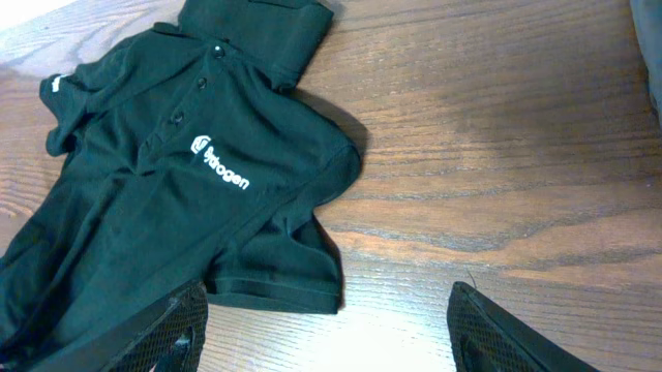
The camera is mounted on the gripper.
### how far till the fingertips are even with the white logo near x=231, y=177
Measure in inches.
8.6

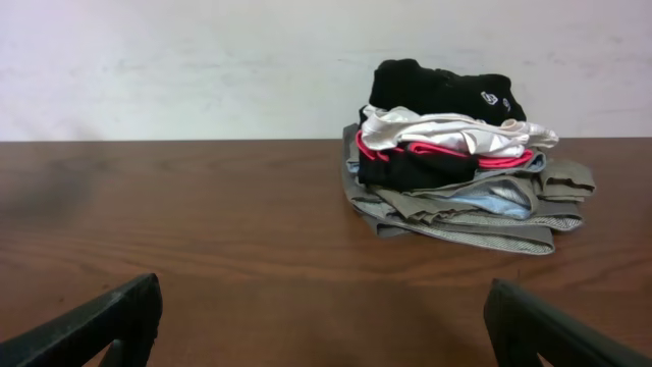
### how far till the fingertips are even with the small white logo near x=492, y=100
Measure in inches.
14.3

